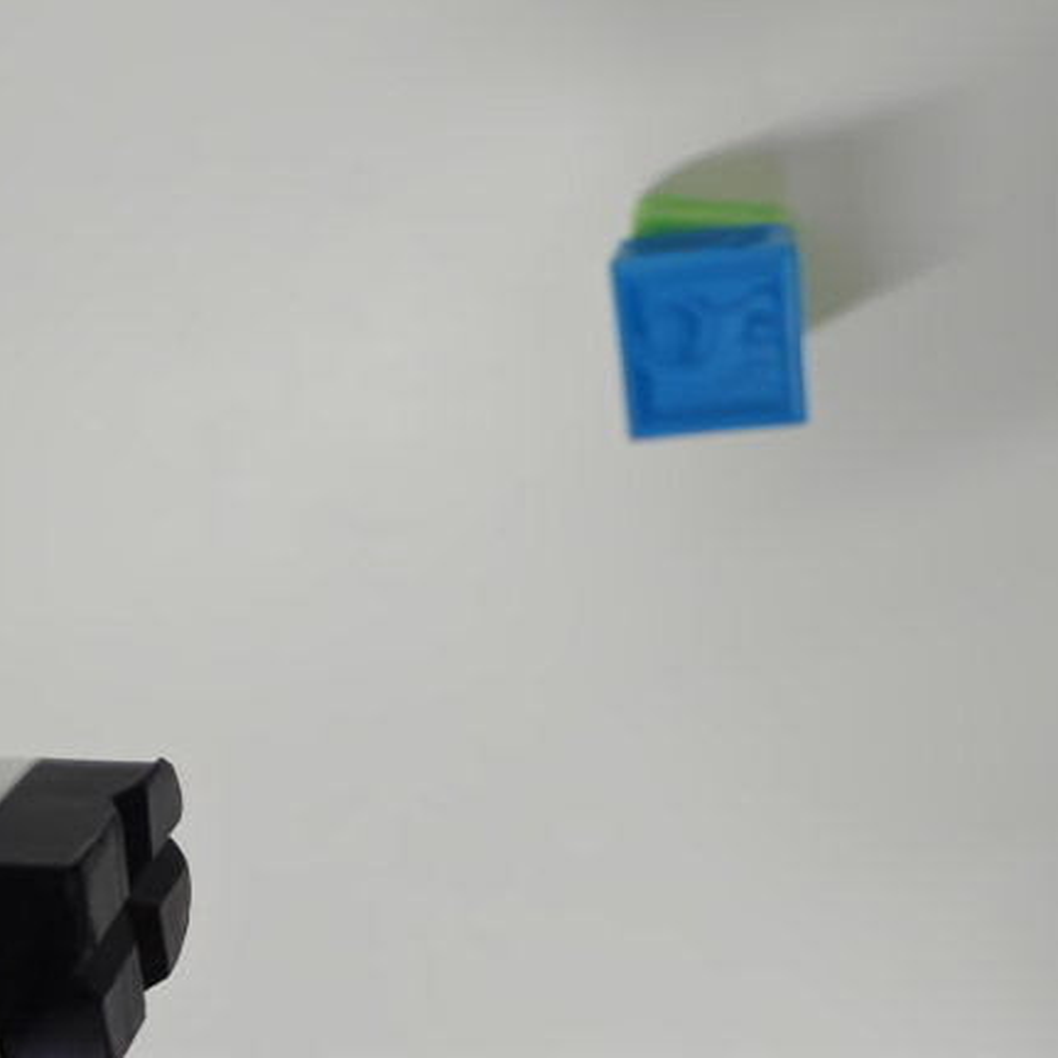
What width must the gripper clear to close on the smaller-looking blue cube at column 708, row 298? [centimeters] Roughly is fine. 5cm
